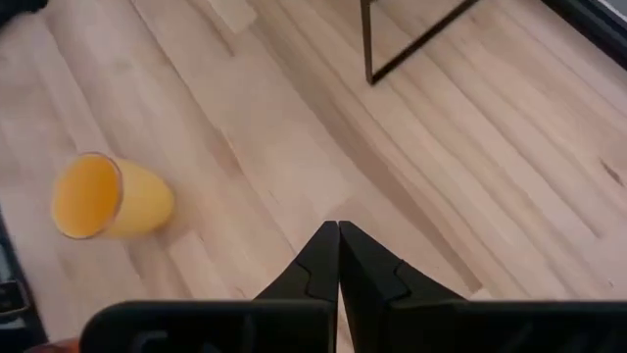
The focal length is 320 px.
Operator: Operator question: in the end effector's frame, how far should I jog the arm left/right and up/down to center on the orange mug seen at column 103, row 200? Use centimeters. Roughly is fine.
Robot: left 24 centimeters, down 9 centimeters
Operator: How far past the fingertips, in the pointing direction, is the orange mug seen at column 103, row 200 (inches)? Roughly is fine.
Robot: approx. 9 inches
